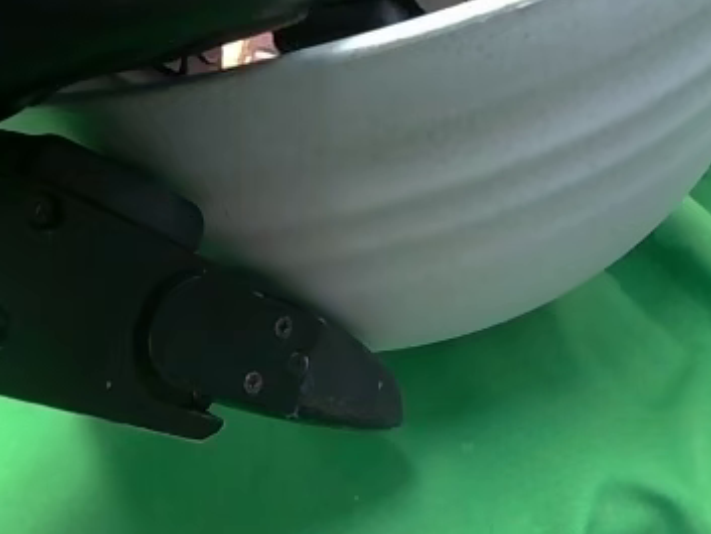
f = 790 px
1. farther from camera: the surface at 113,289 or the surface at 709,464?
the surface at 709,464
2. the depth at the surface at 95,281? No need to be exact.
10 cm
3. Camera distance of the surface at 605,464? No need to be exact.
16 cm
4. What's farther from the viewpoint: the surface at 121,53 or the surface at 462,424?
the surface at 462,424
5. How far away does the surface at 289,125 sit from the point where this was shot? No need to be exact.
11 cm
